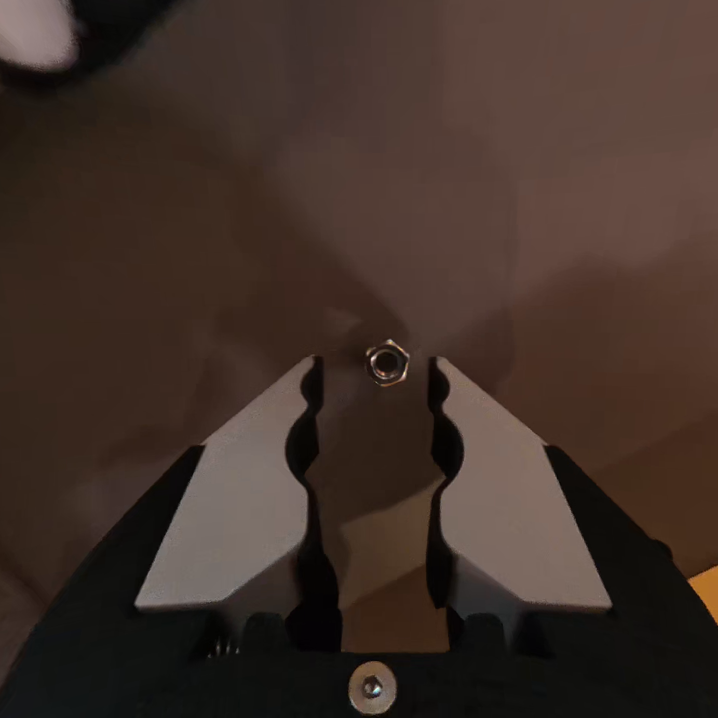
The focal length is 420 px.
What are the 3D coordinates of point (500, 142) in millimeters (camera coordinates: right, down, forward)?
(48, -72, 147)

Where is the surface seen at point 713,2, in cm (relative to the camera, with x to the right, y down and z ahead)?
(10.9, -10.8, 13.4)

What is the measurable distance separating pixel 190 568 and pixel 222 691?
2.3 cm

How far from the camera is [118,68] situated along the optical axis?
15.4cm

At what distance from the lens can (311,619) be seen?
0.19 metres

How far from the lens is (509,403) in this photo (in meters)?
0.16

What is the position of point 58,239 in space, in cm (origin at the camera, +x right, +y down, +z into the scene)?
(-11.3, -4.4, 16.8)

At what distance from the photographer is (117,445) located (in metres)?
0.18

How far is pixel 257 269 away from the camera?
6.44 inches

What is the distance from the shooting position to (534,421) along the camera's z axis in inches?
6.49

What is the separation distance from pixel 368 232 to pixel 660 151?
0.331 feet

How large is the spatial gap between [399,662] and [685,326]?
0.538ft

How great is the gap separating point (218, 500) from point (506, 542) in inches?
2.13

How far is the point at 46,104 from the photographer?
6.25 inches

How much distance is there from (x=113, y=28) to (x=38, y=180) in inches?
2.95

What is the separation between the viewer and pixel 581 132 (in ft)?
0.47

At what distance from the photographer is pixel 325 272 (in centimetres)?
16.2

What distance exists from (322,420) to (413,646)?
123 millimetres
